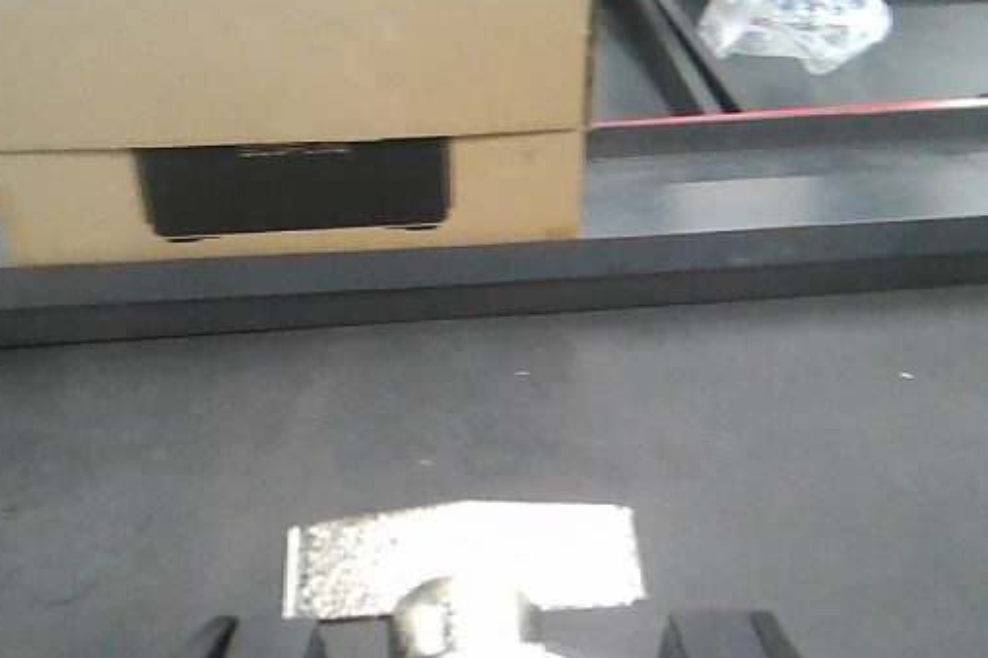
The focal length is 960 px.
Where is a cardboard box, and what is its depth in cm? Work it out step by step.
Pixel: (78, 206)
Opposite edges: (282, 150), (286, 251)
Size in the image = √((286 - 282)² + (251 - 150)²) = 101 px
Real size ≈ 8.5 cm
Distance = focal length · real size / size in the image = 960 · 8.5 / 101 = 80.8 cm
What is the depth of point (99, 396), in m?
0.76
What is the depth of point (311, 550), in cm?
18.6
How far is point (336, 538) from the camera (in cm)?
18.0
